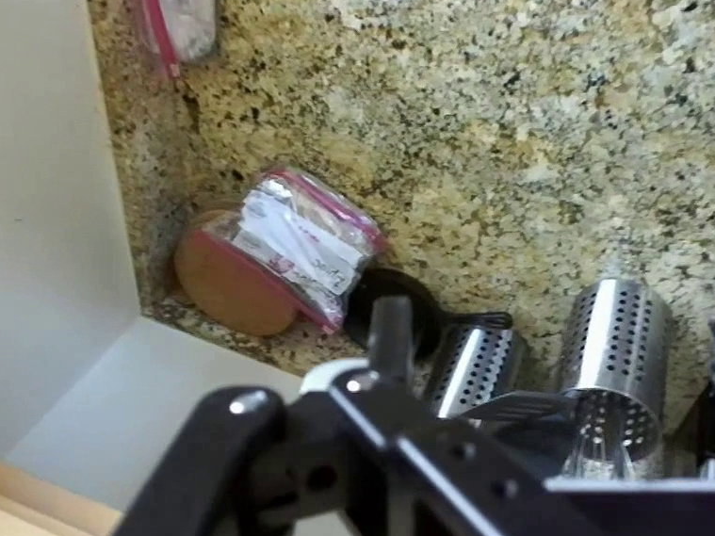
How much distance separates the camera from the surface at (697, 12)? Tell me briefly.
Around 0.588 m.
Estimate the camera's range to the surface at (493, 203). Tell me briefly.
0.799 m.
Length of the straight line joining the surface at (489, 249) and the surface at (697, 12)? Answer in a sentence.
It's about 0.356 m.
